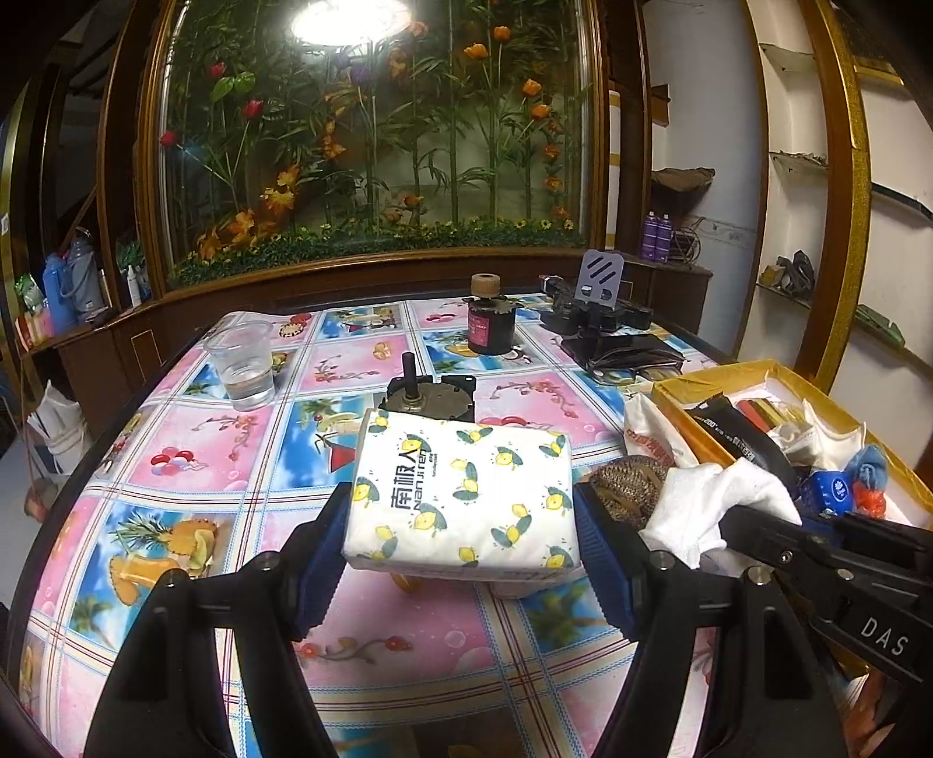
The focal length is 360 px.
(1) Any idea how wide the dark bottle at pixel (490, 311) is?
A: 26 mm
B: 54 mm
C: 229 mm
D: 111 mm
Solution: B
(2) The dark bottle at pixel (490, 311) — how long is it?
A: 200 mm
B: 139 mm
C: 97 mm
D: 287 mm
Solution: C
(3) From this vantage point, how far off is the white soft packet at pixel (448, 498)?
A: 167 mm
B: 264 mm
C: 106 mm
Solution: C
